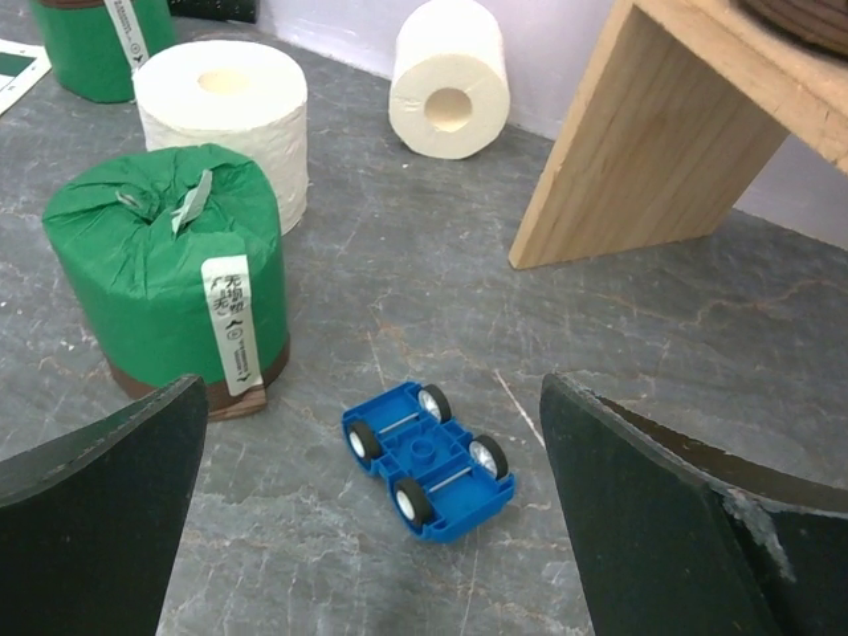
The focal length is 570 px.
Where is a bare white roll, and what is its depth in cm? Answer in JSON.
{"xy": [219, 86], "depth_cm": 39.1}
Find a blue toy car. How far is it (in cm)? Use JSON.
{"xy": [441, 469], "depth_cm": 29.8}
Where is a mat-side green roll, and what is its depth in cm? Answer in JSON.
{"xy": [130, 261], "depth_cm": 25.4}
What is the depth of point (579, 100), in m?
0.34
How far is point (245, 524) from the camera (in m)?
0.30
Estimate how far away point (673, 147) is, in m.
0.39
